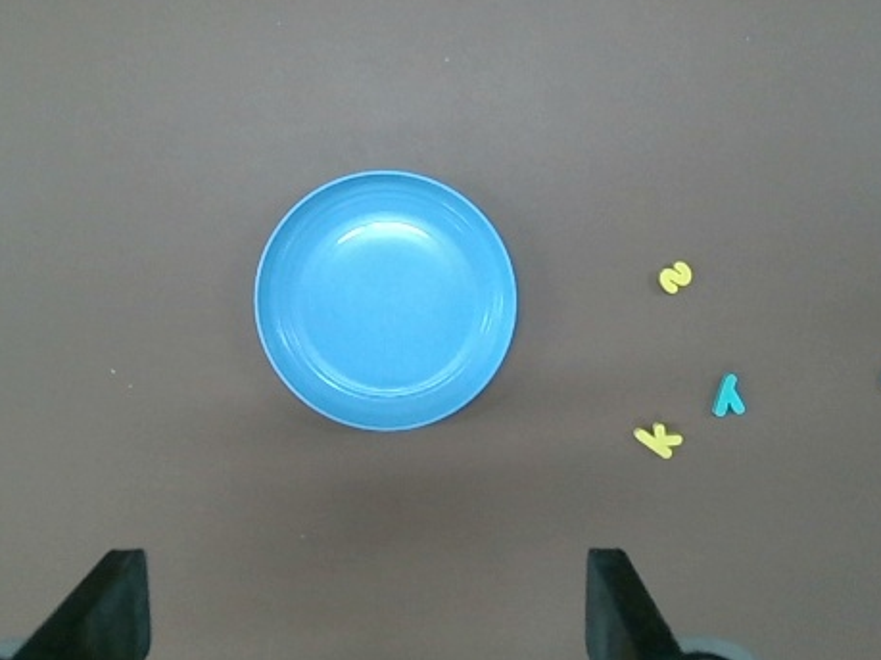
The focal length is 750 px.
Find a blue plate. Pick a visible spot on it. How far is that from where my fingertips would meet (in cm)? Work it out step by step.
Where the fingertips would meet: pixel (370, 565), depth ≈ 16.4 cm
Blue plate: pixel (386, 290), depth ≈ 57.9 cm
Forward = object depth - fingertip depth = 57.9 - 16.4 = 41.5 cm
Right of the fingertips ≈ -1.3 cm
Down from the fingertips ≈ -5.8 cm
Total distance = √(forward² + right² + down²) = √(41.5² + (-1.3)² + (-5.8)²) = 41.9 cm
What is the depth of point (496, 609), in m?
0.605
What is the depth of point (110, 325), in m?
0.591
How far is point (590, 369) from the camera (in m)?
0.588
